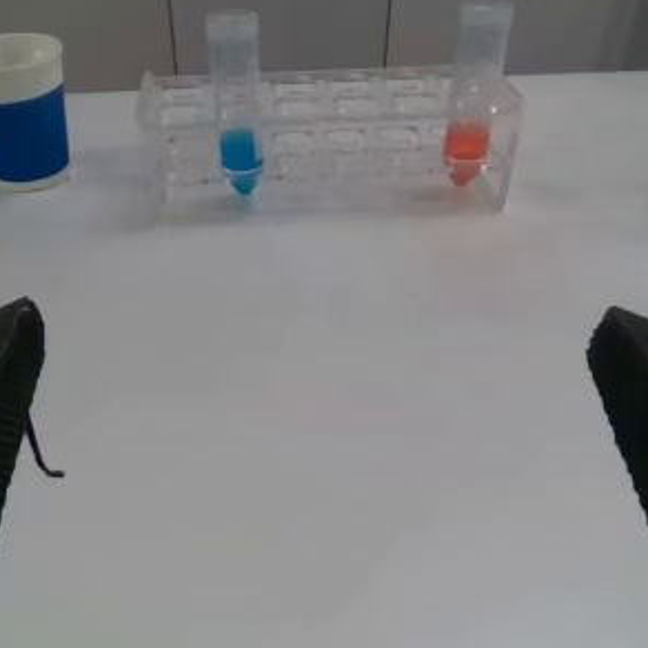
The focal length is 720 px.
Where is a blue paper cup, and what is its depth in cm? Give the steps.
Position in the image: (27, 156)
Endpoints: (1, 34), (12, 189)
Size in the image = √((12 − 1)² + (189 − 34)²) = 155 px
True size ≈ 10.9 cm
Depth = focal length × true size ÷ size in the image = 720 × 10.9 ÷ 155 = 50.6 cm
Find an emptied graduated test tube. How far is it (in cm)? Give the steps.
Position in the image: (234, 58)
Endpoints: (232, 11), (238, 191)
Size in the image = √((238 − 232)² + (191 − 11)²) = 180 px
True size ≈ 10.7 cm
Depth = focal length × true size ÷ size in the image = 720 × 10.7 ÷ 180 = 42.8 cm
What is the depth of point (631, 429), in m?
0.102
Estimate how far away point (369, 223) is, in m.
0.466
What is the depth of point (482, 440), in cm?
32.5
